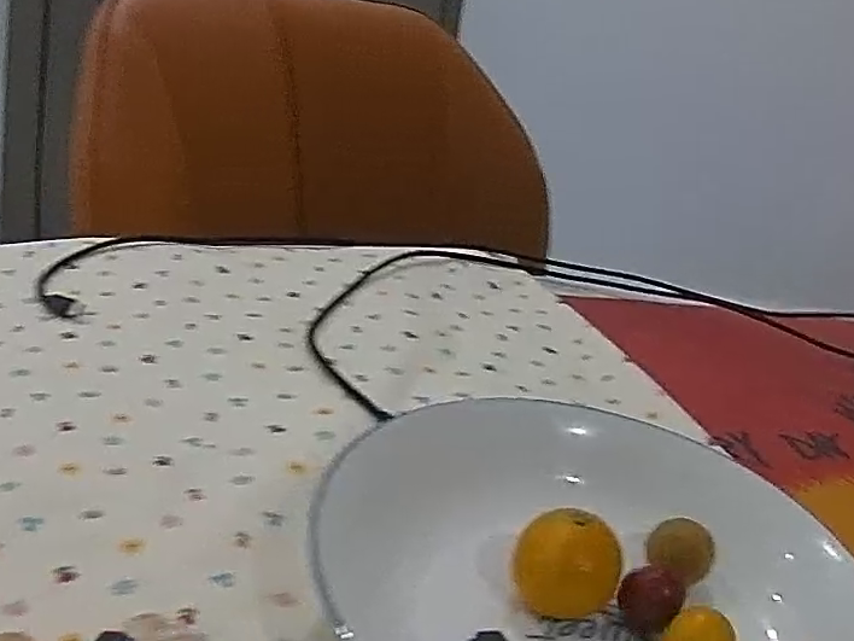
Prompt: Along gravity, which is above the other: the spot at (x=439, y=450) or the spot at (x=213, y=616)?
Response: The spot at (x=439, y=450)

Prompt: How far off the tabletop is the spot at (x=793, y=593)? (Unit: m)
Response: Approximately 0.022 meters

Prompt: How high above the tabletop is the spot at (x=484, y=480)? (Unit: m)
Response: Approximately 0.021 meters

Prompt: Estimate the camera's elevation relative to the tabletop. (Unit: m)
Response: Approximately 0.204 meters

